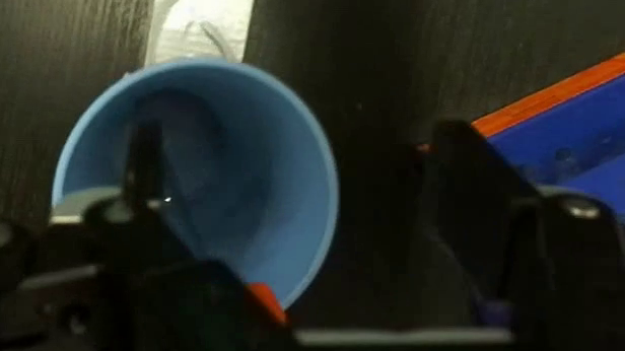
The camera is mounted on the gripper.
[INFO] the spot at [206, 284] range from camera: 3.7 inches
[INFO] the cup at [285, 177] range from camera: 10.1 inches
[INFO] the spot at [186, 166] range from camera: 13.2 inches
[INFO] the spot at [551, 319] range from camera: 3.8 inches
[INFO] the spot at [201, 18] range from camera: 14.4 inches
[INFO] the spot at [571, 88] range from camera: 15.6 inches
